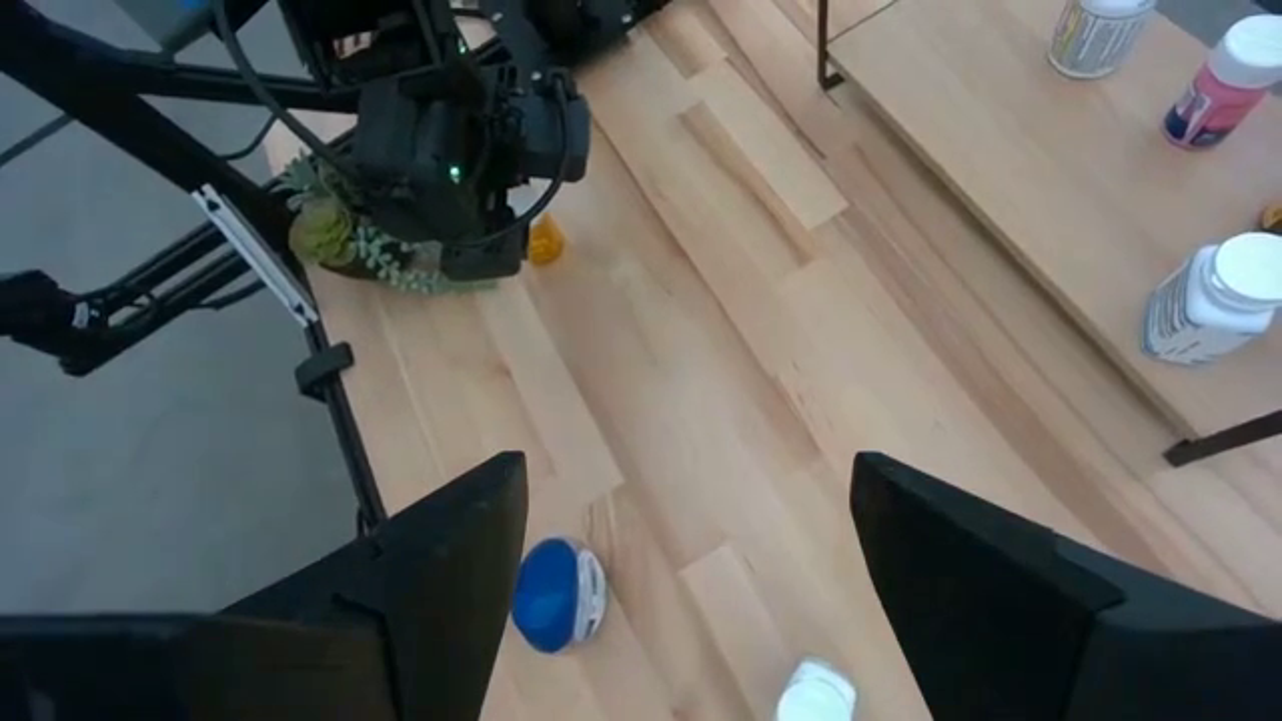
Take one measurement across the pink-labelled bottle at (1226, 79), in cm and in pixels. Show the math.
Real span: about 4.1 cm
Edges: (1206, 61), (1255, 105)
Span in the image = sqrt((1255 - 1206)^2 + (105 - 61)^2) = 66 px
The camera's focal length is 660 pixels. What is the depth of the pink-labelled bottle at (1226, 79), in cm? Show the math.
Distance from the camera = focal length * real span / span in the image = 660 * 4.1 / 66 = 41.0 cm
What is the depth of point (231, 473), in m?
1.630
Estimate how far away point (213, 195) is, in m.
0.608
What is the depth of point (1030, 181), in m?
0.466
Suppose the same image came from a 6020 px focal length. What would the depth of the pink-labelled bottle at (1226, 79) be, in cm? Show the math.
Distance from the camera = focal length * real span / span in the image = 6020 * 4.1 / 66 = 374.0 cm
